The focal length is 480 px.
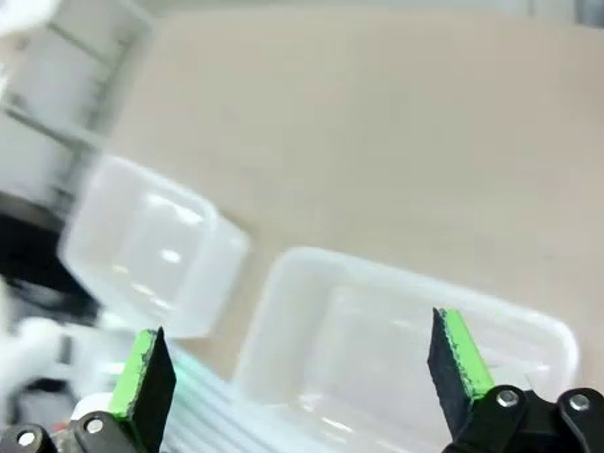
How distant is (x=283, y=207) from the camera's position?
0.674 metres

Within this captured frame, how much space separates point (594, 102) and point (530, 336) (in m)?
0.275

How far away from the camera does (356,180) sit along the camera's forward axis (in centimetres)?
62.1

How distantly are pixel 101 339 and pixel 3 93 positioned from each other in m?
1.207

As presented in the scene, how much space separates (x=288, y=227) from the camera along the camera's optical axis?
26.04 inches

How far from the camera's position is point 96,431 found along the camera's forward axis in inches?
3.69

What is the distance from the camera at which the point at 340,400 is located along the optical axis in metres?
0.549

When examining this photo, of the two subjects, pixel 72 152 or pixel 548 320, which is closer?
pixel 548 320

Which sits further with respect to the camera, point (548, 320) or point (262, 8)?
point (262, 8)

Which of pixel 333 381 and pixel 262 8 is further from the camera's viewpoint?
pixel 262 8

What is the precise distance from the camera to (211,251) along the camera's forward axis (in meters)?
0.645

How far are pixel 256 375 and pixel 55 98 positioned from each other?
2881 mm

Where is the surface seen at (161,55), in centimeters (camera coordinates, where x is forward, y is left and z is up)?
(97.4, 30.3, 37.1)

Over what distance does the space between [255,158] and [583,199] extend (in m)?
0.467

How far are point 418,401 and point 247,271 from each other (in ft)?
0.996

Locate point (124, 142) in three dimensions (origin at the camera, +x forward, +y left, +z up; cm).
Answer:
(95.3, 37.0, 17.4)

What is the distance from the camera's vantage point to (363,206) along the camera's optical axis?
23.85 inches

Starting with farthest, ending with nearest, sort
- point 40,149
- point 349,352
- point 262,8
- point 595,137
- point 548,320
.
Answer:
point 40,149, point 262,8, point 349,352, point 595,137, point 548,320

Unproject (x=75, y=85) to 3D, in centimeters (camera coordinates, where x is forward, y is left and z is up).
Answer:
(283.6, 147.9, 92.1)

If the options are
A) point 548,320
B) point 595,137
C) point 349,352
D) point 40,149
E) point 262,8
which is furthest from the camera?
point 40,149

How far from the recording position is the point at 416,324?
0.526 meters

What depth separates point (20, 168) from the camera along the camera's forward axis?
232.1cm

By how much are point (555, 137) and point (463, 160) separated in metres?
0.114
